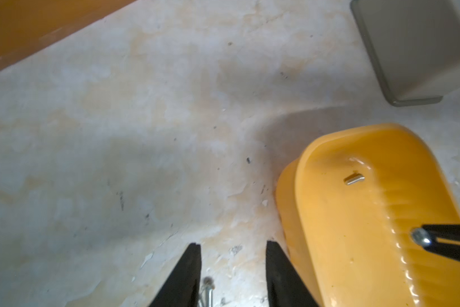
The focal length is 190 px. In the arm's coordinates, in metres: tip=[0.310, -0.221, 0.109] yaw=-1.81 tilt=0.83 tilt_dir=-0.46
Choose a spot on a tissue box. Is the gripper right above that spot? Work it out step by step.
Tissue box: at (414, 47)
Where the gripper would land: (218, 231)
Gap right in the picture ≈ 0.249 m
Gap up in the picture ≈ 0.212 m
Picture right, in the arm's axes = (cos(yaw), sin(yaw)) = (cos(-1.81), sin(-1.81)) = (-0.237, -0.972)
Picture up, in the arm's axes = (-sin(yaw), cos(yaw)) = (0.972, -0.237)
Move = gap right × picture right + gap up × picture up = 0.249 × (-0.237, -0.972) + 0.212 × (0.972, -0.237) = (0.147, -0.292) m
New position = tip + move = (0.310, -0.221) + (0.147, -0.292) = (0.457, -0.513) m
Distance to move = √(0.147² + (-0.292)²) = 0.327 m
Lined up (within 0.02 m)? 0.327 ≥ 0.02, so no
